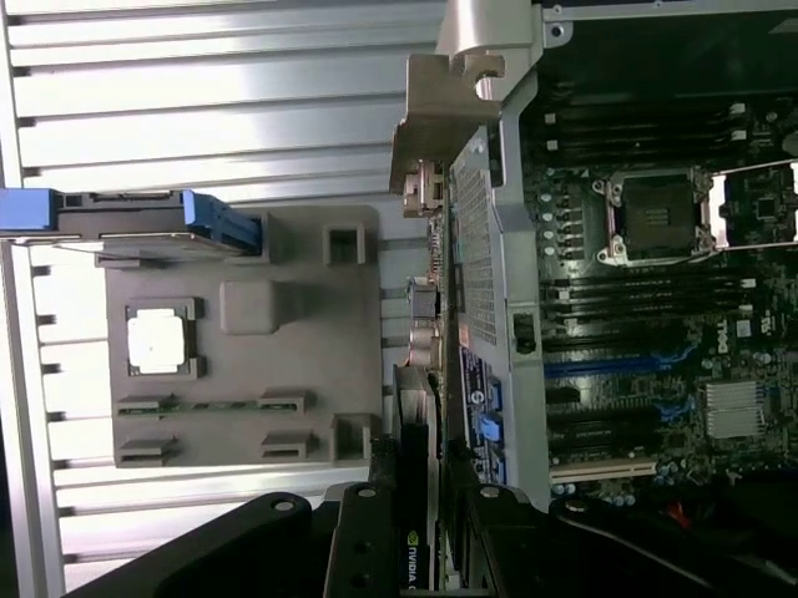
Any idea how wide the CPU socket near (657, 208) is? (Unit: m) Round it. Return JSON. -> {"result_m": 0.08}
